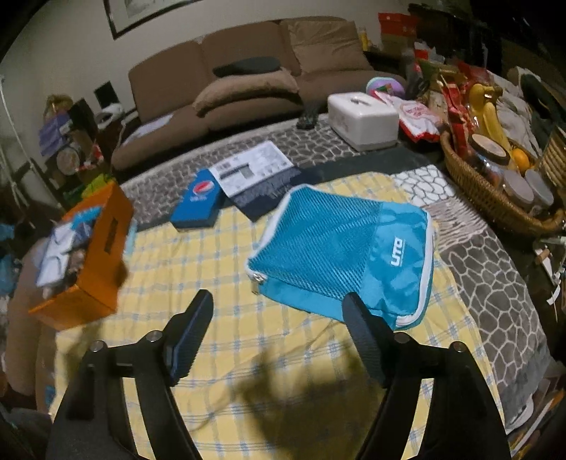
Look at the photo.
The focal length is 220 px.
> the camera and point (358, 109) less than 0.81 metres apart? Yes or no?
Yes.
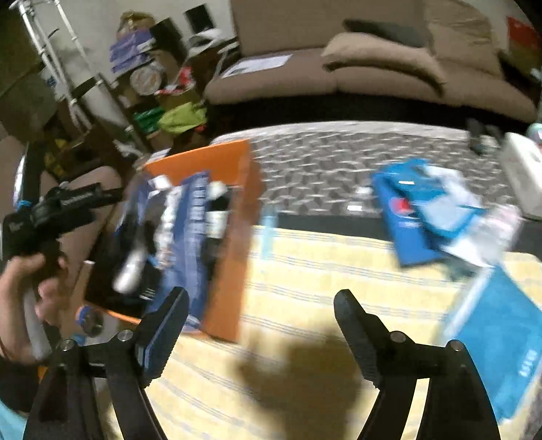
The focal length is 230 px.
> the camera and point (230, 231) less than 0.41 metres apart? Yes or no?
Yes.
